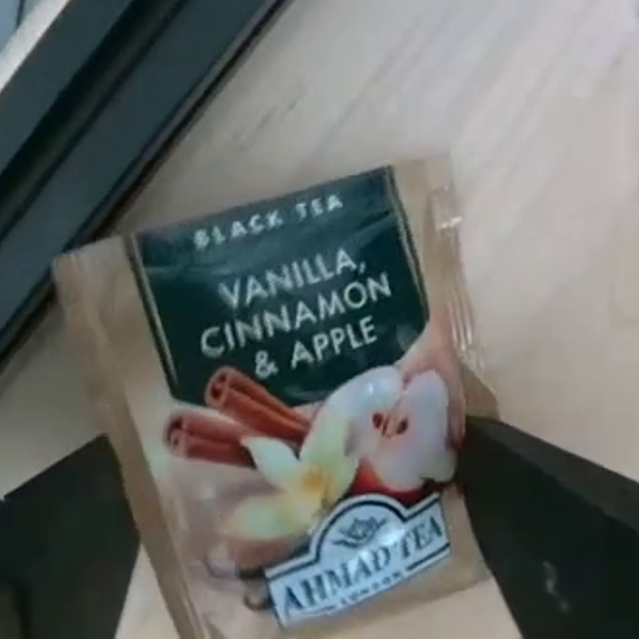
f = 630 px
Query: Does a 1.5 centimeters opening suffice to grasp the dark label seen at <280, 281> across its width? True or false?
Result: false
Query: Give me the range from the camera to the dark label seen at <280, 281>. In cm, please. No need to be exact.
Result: Depth: 8 centimeters.
